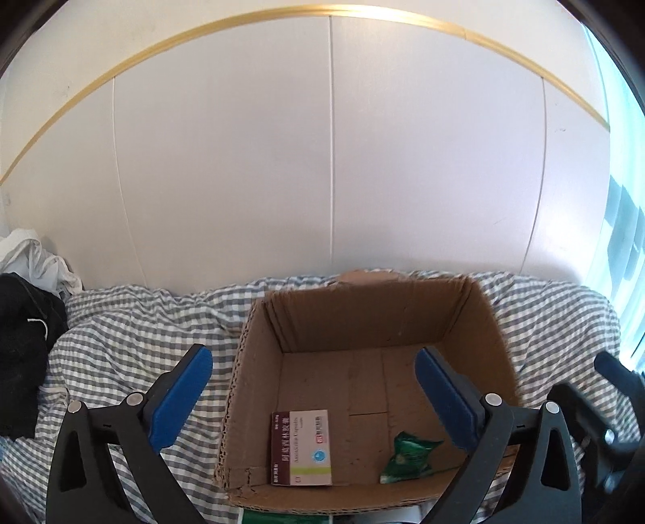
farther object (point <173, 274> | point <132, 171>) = point <173, 274>
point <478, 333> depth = 22 centimeters
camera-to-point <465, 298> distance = 25 centimeters
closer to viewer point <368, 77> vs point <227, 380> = point <368, 77>
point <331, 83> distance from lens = 24 centimeters
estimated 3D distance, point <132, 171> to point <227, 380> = 36 centimeters
